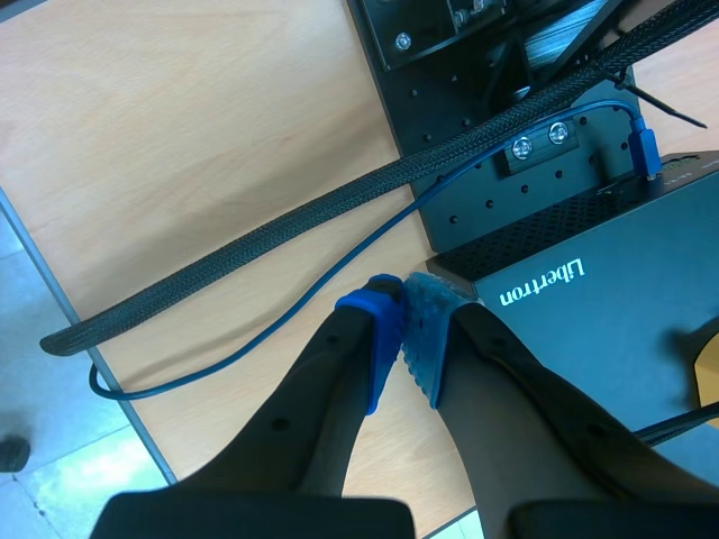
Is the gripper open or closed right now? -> The gripper is closed, or very nearly so, with its fingertips together.
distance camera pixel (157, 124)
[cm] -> 27.2cm
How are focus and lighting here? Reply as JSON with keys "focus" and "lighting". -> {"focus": "mostly sharp", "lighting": "bright, with some soft shadows on the table"}
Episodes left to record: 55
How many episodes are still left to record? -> 55 episodes
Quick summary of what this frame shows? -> A wrist-camera view of a dark gripper with blue pads over a light wood-look tabletop, with a braided black cable sleeve, a blue cable, a perforated black plate and a dark Libertron-branded case.
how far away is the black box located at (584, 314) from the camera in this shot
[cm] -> 27.5cm
